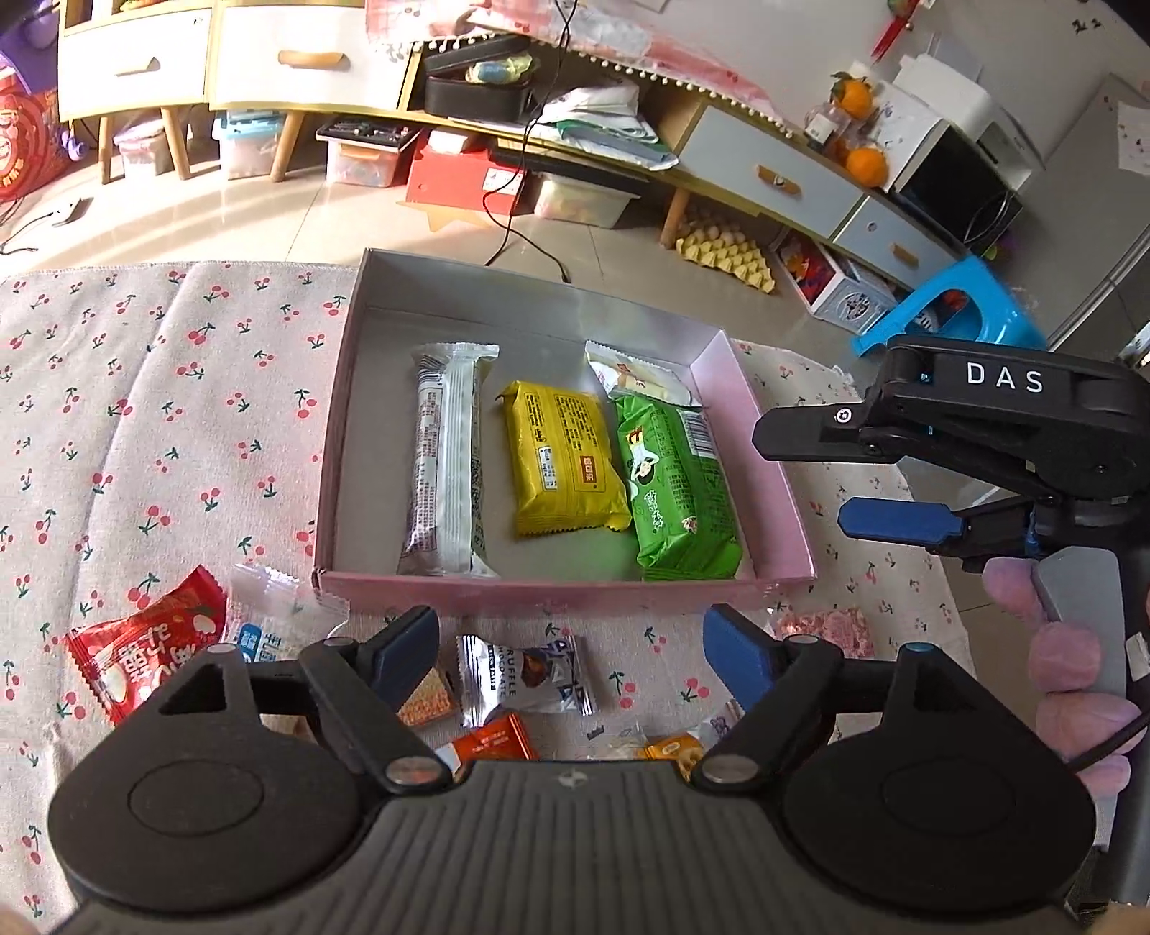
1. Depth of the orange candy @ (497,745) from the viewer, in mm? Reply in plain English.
The z-distance from the camera to the orange candy @ (497,745) is 190 millimetres.
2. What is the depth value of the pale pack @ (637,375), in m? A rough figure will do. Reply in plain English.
In this image, the depth of the pale pack @ (637,375) is roughly 0.31 metres.
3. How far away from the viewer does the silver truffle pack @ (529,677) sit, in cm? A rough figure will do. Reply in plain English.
From the viewpoint of this photo, the silver truffle pack @ (529,677) is 21 centimetres away.
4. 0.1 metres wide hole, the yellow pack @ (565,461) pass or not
yes
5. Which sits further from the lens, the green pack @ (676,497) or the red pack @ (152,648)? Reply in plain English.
Between the green pack @ (676,497) and the red pack @ (152,648), the one that lies farther from the camera is the green pack.
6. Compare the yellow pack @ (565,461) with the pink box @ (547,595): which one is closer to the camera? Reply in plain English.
Comparing the yellow pack @ (565,461) and the pink box @ (547,595), the smaller distance from the camera belongs to the pink box.
